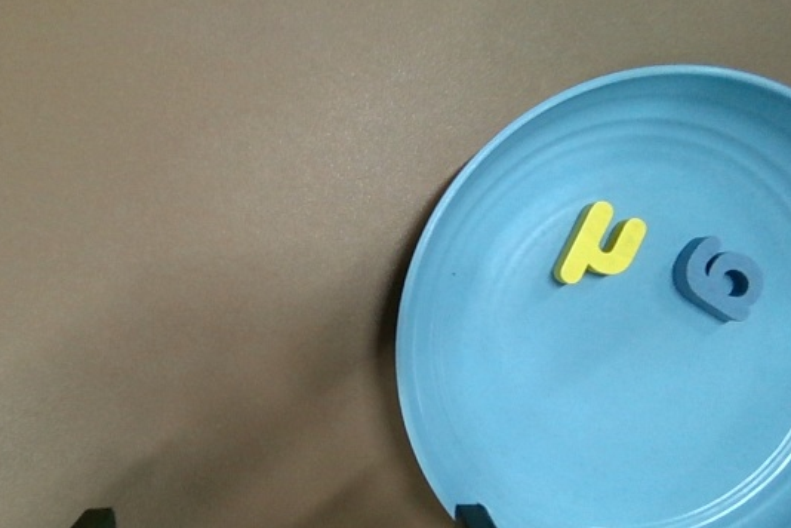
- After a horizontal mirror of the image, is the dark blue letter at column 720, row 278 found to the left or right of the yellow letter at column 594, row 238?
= left
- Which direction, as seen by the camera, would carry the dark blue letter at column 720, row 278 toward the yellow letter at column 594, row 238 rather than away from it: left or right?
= left
